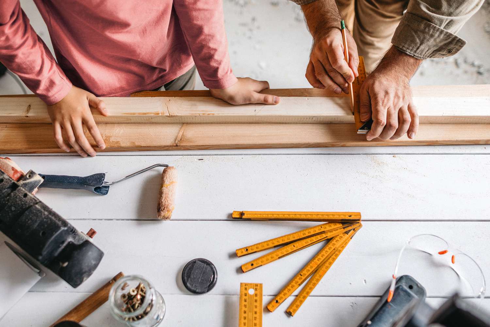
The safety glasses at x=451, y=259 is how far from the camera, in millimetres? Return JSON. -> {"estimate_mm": 628}
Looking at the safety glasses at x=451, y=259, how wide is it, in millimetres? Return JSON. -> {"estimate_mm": 136}
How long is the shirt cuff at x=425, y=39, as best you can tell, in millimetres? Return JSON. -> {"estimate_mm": 122}
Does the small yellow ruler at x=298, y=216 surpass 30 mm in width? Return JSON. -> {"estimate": false}
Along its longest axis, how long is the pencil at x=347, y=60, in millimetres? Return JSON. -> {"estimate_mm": 178}
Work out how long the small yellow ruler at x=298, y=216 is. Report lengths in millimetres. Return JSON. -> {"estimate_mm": 210}
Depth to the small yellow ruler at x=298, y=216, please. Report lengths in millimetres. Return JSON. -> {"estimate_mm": 657}
